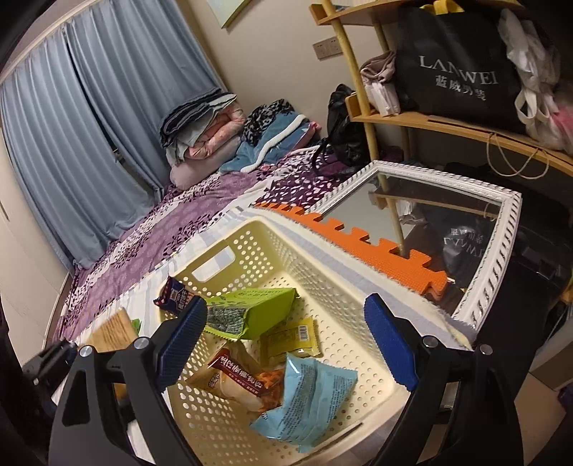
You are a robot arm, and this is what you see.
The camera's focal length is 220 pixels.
For the spot at (x=441, y=158) and the spot at (x=468, y=299), which is farther from the camera?
Answer: the spot at (x=441, y=158)
how far away is the spot at (x=468, y=299) from the spot at (x=247, y=239)
Answer: about 0.32 m
Hey, which is nearer the camera, the spot at (x=256, y=255) or the spot at (x=264, y=163)?
Answer: the spot at (x=256, y=255)
Which object lies further away from the lens, the spot at (x=163, y=312) or the spot at (x=412, y=212)?
Answer: the spot at (x=412, y=212)
Guess how far the spot at (x=247, y=239) is from the lens.
Answer: about 0.32 m
Between the spot at (x=163, y=312) and the spot at (x=256, y=255), what's the distance?
Answer: about 0.16 m
